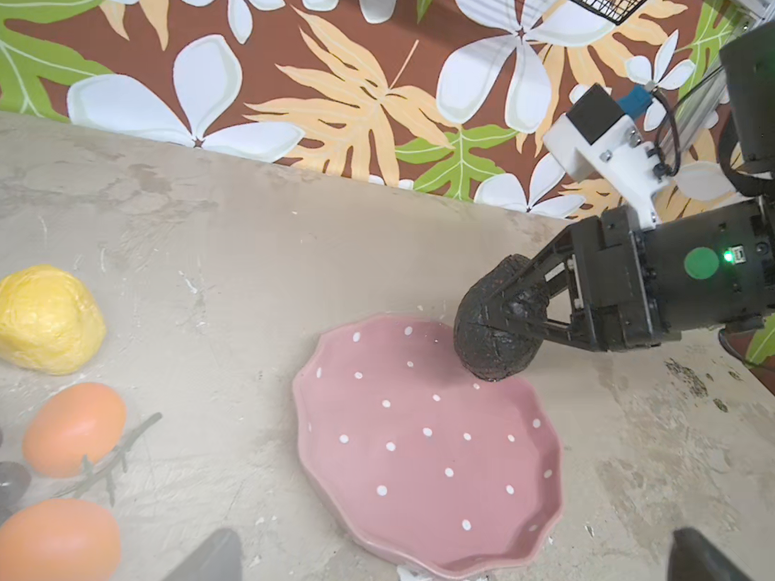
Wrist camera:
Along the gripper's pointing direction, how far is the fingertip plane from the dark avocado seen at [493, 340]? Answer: Around 7.7 inches.
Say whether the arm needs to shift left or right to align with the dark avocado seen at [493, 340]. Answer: Right.
